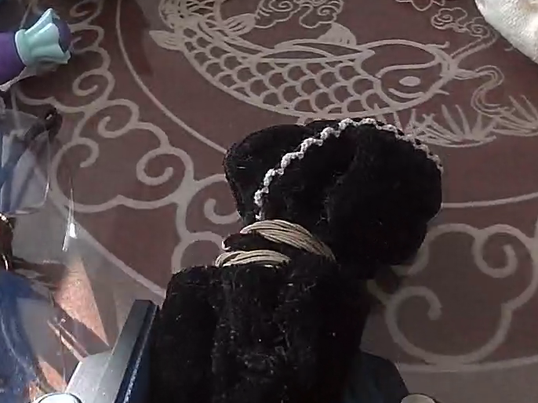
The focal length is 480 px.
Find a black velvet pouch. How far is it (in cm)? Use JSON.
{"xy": [264, 359], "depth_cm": 8.7}
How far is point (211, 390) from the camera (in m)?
0.089
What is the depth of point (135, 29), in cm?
20.2
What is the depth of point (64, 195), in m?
0.166
